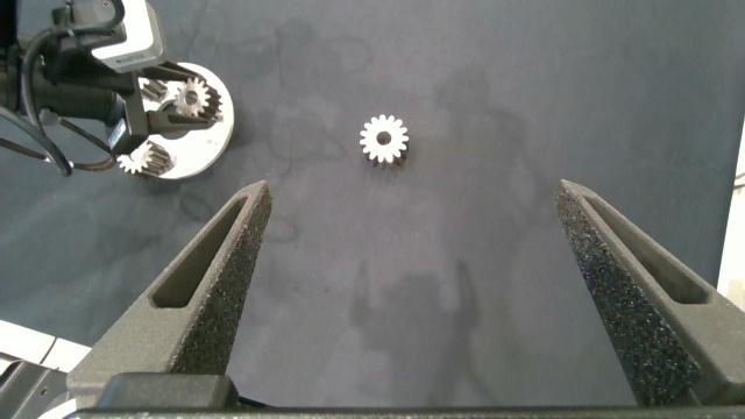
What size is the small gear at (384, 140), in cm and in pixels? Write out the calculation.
Real span ≈ 5.0 cm
Edge pixels: (384, 115), (384, 164)
Span in the image = 164 - 115 = 49 px
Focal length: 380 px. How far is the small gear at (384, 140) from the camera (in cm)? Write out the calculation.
Depth = focal length · real span / span in the image = 380 · 5.0 / 49 = 38.8 cm
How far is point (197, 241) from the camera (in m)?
0.09
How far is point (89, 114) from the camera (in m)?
0.31
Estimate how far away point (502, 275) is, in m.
0.39
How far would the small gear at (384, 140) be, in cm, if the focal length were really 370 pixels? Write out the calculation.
Depth = focal length · real span / span in the image = 370 · 5.0 / 49 = 37.8 cm
